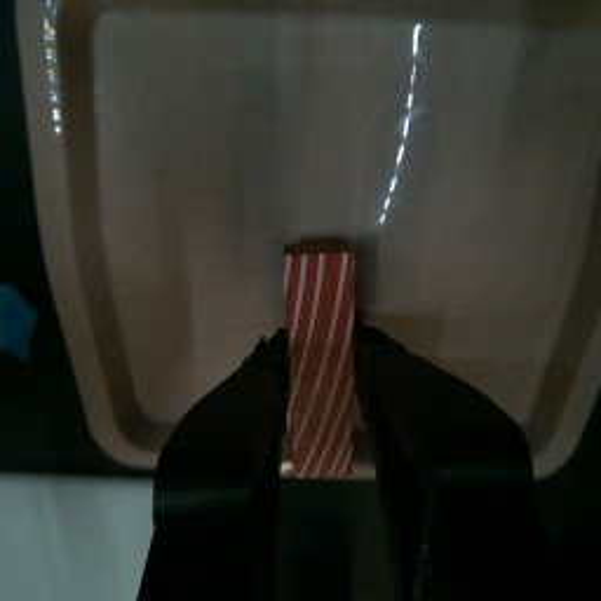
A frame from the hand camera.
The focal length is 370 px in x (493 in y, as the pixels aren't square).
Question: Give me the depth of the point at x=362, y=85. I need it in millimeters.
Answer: 116 mm

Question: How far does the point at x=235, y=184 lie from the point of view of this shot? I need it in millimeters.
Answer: 126 mm

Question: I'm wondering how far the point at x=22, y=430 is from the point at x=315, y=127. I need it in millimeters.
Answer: 165 mm

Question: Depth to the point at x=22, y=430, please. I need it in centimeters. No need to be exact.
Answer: 17 cm

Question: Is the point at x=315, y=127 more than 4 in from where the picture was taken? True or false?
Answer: True

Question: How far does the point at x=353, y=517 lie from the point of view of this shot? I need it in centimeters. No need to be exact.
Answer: 18 cm

